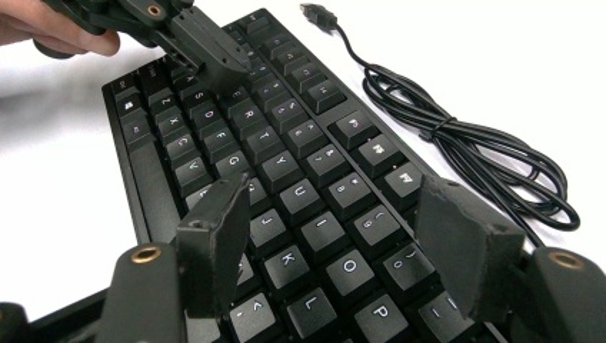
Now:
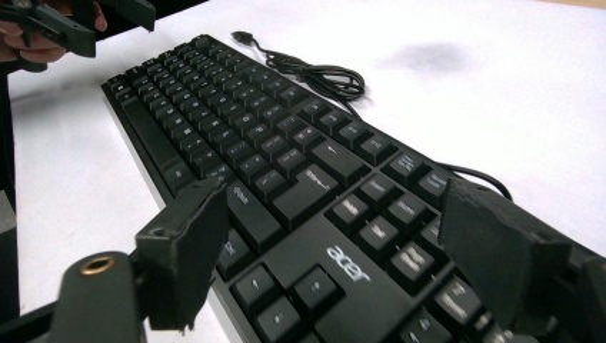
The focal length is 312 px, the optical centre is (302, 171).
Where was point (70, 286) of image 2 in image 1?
on the gripper
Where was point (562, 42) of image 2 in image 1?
out of view
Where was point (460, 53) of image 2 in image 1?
out of view
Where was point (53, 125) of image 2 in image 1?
[34, 146]
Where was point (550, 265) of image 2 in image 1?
on the gripper
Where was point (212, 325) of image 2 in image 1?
out of view
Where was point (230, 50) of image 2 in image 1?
[308, 59]
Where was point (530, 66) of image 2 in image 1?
out of view
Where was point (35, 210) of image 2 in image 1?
out of view
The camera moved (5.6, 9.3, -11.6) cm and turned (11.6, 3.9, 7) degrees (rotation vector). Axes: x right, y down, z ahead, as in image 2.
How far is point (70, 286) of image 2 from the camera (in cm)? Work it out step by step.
Same point in image 1: it moves with the camera, so can't triangulate
Depth: about 5.5 cm
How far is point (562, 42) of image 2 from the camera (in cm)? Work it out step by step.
Same point in image 1: out of view, so can't triangulate
Depth: about 25.8 cm
